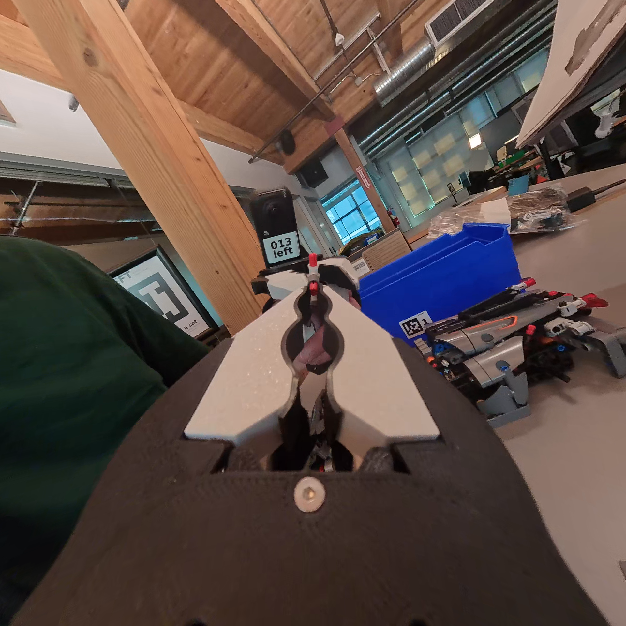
Query: Check whether the distance from the camera to the spot at pixel (282, 317) is below 200 millimeters. True or false?
Result: True.
Query: I'd like the distance from the camera to the spot at pixel (370, 109).
Result: Approx. 4858 millimeters.
Query: What is the distance between the spot at pixel (580, 318) and the spot at pixel (370, 109), measured point to point?
Result: Approx. 6051 millimeters.
Query: How far would I have to move to get from the spot at pixel (195, 78) to the spot at pixel (8, 486) in a straight line?
Result: Approx. 4028 millimeters.
Query: how far the spot at pixel (147, 60) from the spot at pixel (282, 317)
Result: Approx. 1055 millimeters.
Query: please estimate depth for the spot at pixel (199, 123)
Result: Approx. 3238 millimeters.
